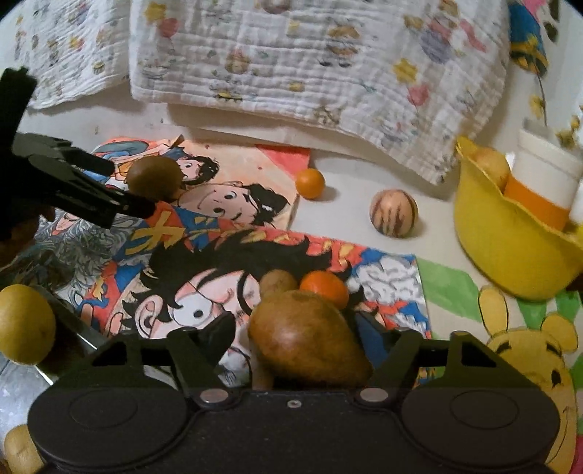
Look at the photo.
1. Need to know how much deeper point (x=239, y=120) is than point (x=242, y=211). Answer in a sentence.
Point (x=239, y=120) is farther from the camera than point (x=242, y=211) by 1.9 inches.
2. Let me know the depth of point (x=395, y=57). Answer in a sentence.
Looking through the camera, point (x=395, y=57) is about 8.9 inches away.
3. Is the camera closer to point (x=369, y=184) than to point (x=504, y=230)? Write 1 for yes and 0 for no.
0
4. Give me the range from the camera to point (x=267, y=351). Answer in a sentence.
The range from the camera to point (x=267, y=351) is 4.6 inches.
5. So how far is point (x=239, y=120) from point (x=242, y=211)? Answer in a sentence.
Point (x=239, y=120) and point (x=242, y=211) are 5.5 inches apart.
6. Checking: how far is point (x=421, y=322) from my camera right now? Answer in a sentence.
The photo places point (x=421, y=322) at a depth of 7.1 inches.
